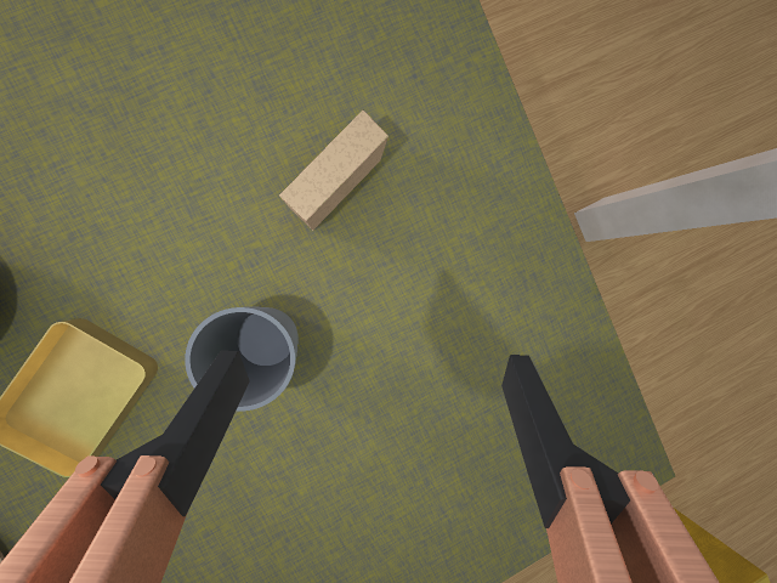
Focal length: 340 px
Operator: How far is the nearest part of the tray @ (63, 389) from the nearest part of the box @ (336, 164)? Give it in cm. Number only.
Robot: 24.6
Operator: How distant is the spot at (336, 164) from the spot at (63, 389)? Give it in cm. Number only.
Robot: 41.4
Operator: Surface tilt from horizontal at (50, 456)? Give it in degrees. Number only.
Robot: 89
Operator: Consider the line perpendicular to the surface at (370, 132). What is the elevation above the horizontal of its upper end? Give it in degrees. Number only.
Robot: 90
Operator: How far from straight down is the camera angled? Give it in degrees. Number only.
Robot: 8
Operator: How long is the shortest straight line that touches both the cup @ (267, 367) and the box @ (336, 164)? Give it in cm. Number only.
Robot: 10.0
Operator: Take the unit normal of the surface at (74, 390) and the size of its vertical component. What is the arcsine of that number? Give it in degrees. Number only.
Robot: 90
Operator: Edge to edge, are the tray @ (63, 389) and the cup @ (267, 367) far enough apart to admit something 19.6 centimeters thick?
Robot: No
